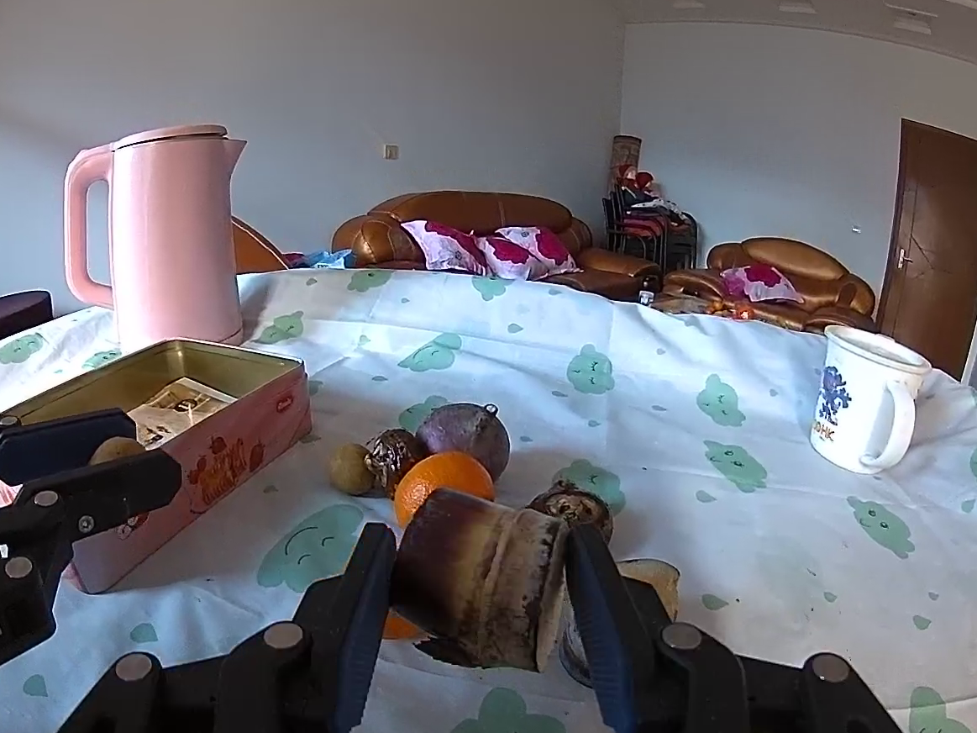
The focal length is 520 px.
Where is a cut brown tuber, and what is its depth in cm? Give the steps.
Location: (478, 573)
Edges: (396, 562), (562, 603)
Size in pixels = sqrt((562 - 396)^2 + (603 - 562)^2) = 171 px
Real size: about 3.6 cm
Depth = focal length * real size / size in pixels = 520 * 3.6 / 171 = 10.9 cm
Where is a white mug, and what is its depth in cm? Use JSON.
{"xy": [870, 376], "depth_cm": 29.4}
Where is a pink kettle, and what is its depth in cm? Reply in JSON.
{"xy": [170, 220], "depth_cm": 38.9}
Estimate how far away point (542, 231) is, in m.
3.194
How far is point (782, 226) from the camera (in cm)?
349.6
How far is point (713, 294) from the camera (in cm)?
311.4
